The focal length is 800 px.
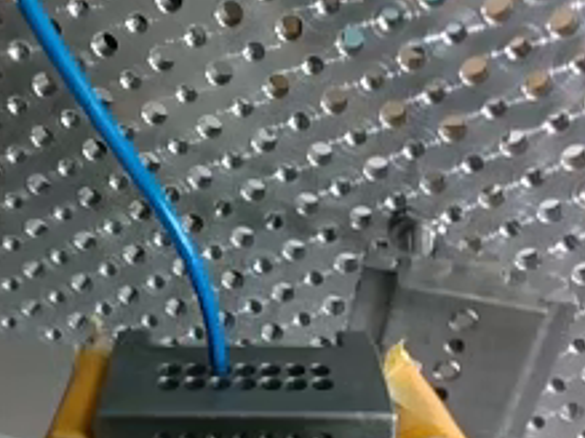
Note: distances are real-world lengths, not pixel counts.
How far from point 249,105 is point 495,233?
0.10 metres

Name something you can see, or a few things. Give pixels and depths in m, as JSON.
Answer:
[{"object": "connector", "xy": [247, 388], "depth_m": 0.118}]

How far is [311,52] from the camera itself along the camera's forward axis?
0.877 ft

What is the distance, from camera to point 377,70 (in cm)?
26.8

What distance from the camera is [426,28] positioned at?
26.0 centimetres

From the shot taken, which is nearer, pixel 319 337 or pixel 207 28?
pixel 207 28

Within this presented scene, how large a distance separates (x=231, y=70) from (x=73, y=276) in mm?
110

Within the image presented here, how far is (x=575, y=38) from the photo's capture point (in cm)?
25.7

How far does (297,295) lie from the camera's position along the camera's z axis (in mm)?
311

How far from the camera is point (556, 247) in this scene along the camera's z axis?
29.0cm

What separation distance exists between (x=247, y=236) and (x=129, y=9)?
93 mm

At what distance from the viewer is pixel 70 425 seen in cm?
11.2

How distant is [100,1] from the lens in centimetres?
26.7

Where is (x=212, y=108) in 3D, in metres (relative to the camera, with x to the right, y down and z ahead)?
(-0.028, -0.038, 0.280)

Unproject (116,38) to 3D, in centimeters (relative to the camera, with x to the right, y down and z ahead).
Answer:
(-6.0, -6.1, 27.2)

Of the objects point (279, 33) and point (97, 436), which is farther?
point (279, 33)

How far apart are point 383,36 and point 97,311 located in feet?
0.52

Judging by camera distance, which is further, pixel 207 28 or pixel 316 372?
pixel 207 28
